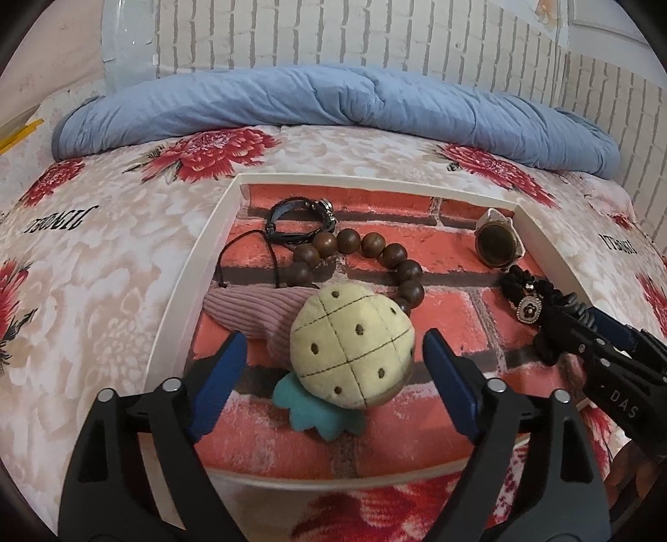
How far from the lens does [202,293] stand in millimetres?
158

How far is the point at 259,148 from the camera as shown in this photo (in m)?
0.397

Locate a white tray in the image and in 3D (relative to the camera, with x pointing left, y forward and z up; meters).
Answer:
(190, 267), at (0.089, 0.143, -0.001)

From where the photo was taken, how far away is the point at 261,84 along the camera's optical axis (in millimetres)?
445

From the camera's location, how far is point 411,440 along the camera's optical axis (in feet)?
0.353

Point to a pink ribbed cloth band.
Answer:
(254, 306)

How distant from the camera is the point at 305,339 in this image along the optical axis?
4.28 inches

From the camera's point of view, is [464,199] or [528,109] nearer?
[464,199]

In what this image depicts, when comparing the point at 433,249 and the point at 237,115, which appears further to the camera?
the point at 237,115

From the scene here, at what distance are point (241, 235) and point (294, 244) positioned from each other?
0.158 feet

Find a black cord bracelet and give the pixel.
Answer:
[300,220]

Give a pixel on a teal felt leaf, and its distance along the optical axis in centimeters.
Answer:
(316, 410), 10.4 centimeters

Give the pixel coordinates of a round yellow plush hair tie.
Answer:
(352, 343)

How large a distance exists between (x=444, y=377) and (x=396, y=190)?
0.203 metres

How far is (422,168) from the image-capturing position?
0.369 metres

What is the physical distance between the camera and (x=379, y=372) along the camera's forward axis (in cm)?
10.4

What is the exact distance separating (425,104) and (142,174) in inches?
23.29

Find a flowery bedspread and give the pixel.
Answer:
[104, 249]

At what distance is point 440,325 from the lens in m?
0.163

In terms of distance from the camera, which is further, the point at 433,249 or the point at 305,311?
the point at 433,249

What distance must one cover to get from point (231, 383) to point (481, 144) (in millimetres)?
688

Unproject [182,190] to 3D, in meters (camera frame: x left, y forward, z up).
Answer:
(0.189, 0.274, 0.094)

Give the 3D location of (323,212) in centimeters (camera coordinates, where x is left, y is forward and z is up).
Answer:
(0.9, 22.1, 4.6)
